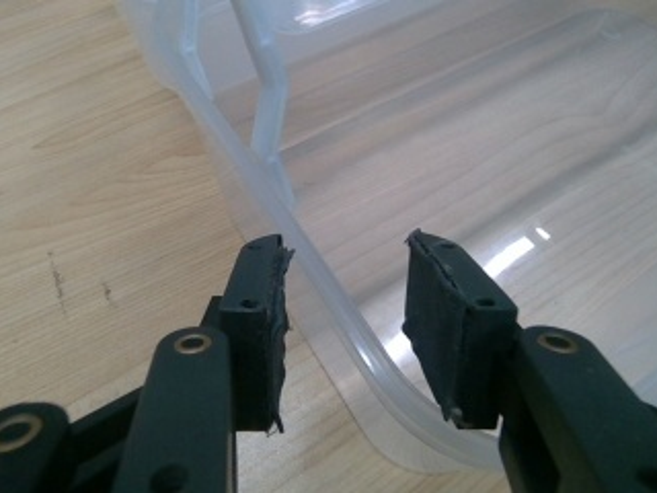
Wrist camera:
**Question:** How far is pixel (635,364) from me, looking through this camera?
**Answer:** The depth of pixel (635,364) is 19.2 cm.

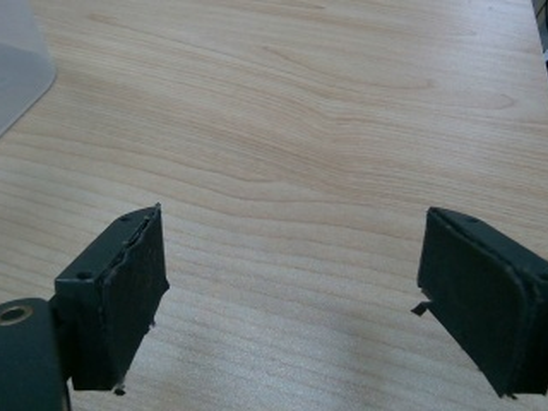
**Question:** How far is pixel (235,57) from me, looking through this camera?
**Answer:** The depth of pixel (235,57) is 21.3 cm.

